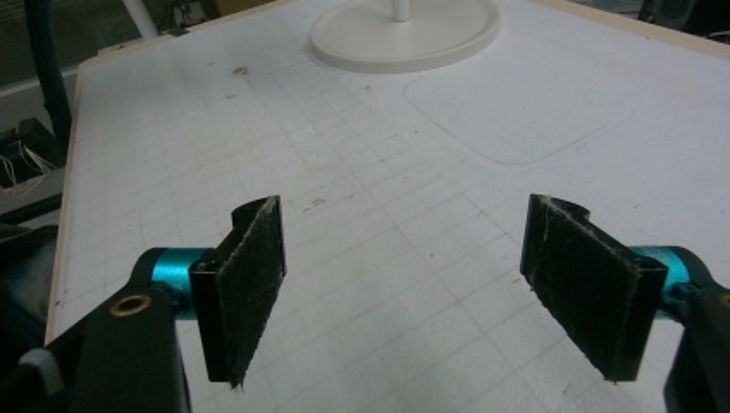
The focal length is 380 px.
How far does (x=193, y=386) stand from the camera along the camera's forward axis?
170 mm

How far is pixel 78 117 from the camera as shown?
0.380m

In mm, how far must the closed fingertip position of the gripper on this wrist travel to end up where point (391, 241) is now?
103

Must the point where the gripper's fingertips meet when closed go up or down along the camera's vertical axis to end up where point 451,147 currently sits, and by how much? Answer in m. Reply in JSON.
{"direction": "up", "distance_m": 0.048}

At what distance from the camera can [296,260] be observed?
0.213 meters

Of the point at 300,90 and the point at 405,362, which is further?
the point at 300,90

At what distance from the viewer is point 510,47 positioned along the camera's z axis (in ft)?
1.180

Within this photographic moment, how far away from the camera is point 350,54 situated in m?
0.374

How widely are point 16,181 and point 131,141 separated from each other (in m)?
1.640

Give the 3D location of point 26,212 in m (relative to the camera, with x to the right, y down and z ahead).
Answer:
(-1.180, 0.024, 1.295)

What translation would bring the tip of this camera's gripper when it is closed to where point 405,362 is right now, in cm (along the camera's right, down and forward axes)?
(0.9, 6.3, 5.3)

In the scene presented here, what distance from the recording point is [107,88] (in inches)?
16.64

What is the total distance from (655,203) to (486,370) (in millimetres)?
141

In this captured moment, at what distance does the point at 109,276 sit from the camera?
0.224 metres

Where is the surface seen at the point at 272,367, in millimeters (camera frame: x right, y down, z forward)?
(-42, 74, 172)

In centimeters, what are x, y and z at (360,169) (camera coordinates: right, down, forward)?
(-0.3, -2.5, 26.2)

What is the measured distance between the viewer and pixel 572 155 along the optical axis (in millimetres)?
244

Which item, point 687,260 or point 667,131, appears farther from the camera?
point 667,131

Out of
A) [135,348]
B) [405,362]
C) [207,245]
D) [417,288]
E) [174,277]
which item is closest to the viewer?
[135,348]

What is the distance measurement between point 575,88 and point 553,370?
234mm

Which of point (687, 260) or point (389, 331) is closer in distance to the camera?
point (687, 260)

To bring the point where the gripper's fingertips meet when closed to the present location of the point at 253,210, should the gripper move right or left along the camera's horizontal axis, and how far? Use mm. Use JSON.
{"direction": "left", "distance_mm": 36}

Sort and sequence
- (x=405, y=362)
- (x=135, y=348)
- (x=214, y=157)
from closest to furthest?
1. (x=135, y=348)
2. (x=405, y=362)
3. (x=214, y=157)

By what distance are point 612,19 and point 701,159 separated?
8.66 inches

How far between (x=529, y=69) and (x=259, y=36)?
0.324 metres

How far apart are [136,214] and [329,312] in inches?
6.57

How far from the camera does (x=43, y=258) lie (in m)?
0.357
